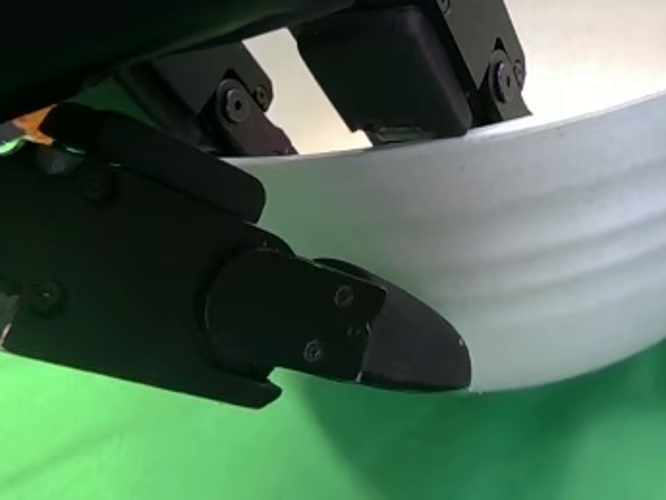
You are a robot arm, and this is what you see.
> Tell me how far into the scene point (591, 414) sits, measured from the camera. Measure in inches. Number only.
7.5
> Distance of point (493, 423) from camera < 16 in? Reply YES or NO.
YES
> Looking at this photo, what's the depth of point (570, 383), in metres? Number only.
0.201
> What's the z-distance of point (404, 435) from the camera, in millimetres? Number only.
204
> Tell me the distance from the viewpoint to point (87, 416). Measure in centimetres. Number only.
25.7
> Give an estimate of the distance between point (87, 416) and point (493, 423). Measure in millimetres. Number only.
134
